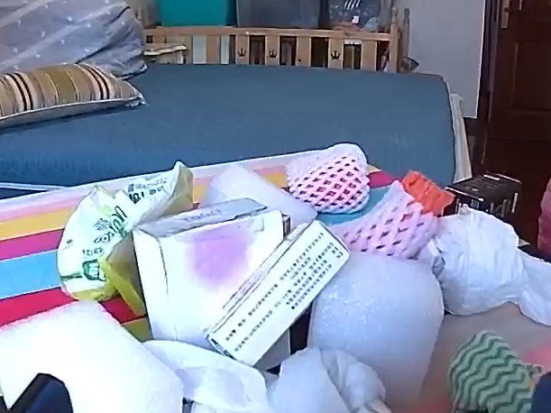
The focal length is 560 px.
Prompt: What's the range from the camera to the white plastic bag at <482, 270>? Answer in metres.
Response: 0.327 metres

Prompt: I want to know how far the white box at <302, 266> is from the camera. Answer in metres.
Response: 0.257 metres

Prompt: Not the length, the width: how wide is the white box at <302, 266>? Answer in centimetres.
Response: 2.8 centimetres

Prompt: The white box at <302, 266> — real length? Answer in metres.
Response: 0.074 metres

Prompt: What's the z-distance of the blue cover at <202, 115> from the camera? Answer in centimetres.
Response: 146.3 centimetres

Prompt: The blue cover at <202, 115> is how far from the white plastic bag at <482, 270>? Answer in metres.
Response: 1.239 metres

